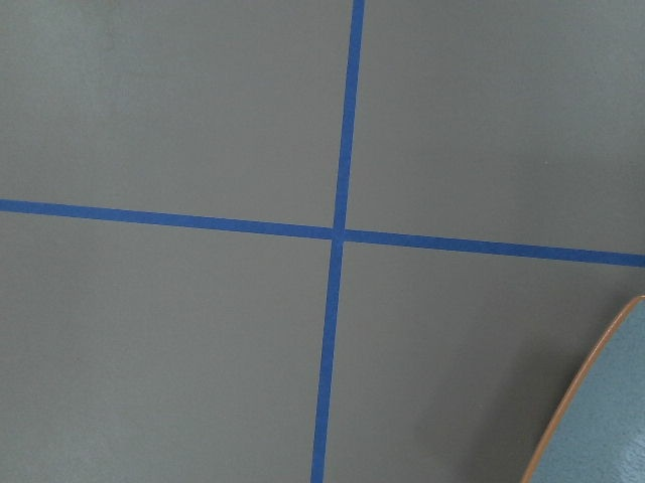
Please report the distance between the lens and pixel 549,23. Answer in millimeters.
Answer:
I'd estimate 398 millimeters.
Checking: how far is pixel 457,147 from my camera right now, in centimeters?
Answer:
Around 39.3 centimeters.
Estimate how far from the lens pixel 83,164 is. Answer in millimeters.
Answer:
It's 401 millimeters away.
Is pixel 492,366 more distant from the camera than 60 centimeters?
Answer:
No.
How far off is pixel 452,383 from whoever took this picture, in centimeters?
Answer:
It's roughly 38.1 centimeters from the lens.
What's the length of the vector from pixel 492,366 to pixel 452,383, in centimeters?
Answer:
That's roughly 3.6 centimeters.
